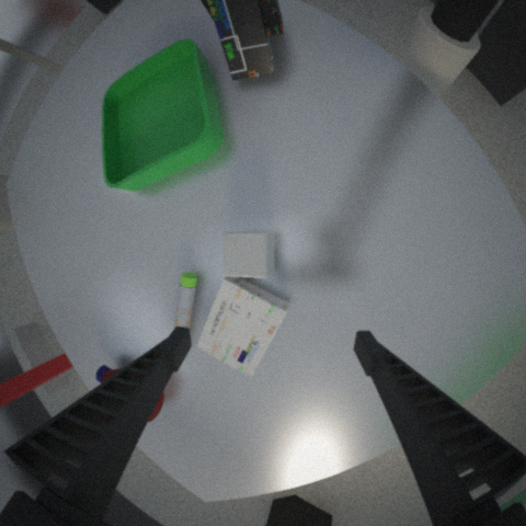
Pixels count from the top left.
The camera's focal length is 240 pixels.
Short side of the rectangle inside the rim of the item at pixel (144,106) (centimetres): 14 centimetres
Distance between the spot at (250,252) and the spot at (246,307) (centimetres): 5 centimetres
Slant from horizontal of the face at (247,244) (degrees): 0 deg
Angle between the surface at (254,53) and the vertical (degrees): 36 deg
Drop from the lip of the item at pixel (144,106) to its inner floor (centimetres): 3 centimetres
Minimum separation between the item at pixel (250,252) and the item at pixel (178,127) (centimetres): 9 centimetres
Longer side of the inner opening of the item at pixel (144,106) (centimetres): 16 centimetres
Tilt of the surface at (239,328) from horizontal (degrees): 0 deg
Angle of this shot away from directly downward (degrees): 15 deg
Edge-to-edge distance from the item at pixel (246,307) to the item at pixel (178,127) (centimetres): 13 centimetres
